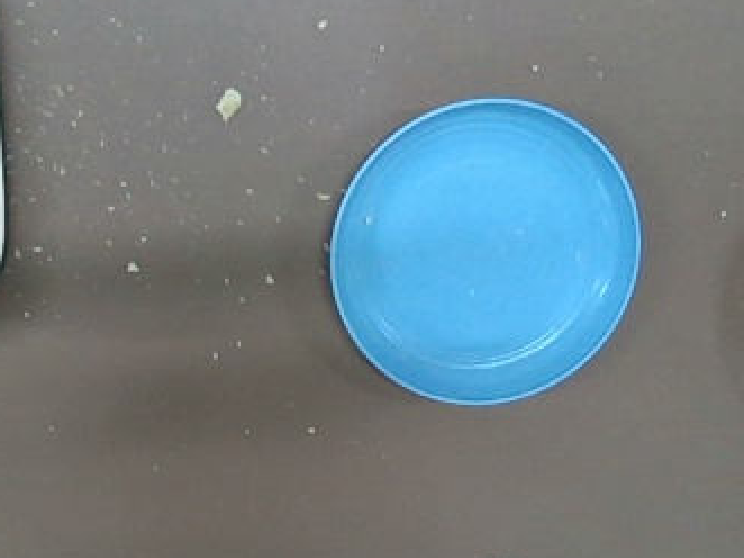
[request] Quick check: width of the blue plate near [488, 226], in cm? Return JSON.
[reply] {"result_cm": 19.9}
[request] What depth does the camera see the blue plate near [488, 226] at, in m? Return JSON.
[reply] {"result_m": 0.568}
